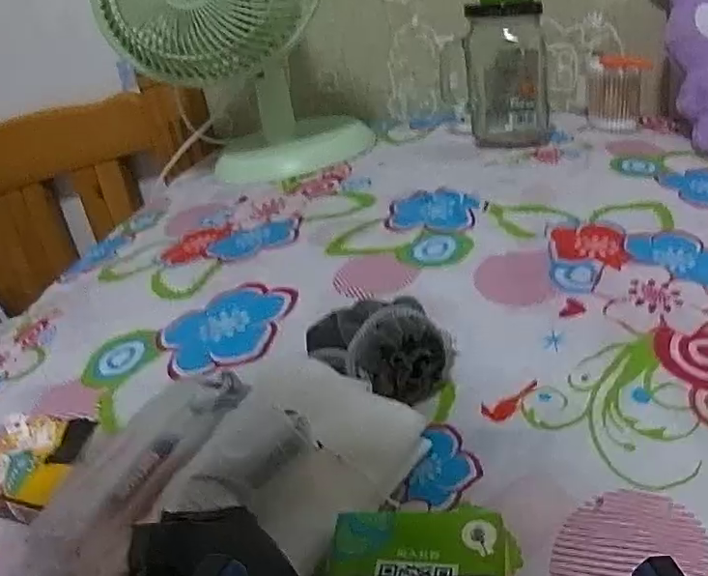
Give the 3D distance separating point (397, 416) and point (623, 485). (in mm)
86mm.

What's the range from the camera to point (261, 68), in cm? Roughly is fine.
51cm.

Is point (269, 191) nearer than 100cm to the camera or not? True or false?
True.

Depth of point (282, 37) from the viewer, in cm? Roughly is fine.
49cm.

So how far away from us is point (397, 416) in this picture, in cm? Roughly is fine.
21cm.

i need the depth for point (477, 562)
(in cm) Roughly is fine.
15cm.

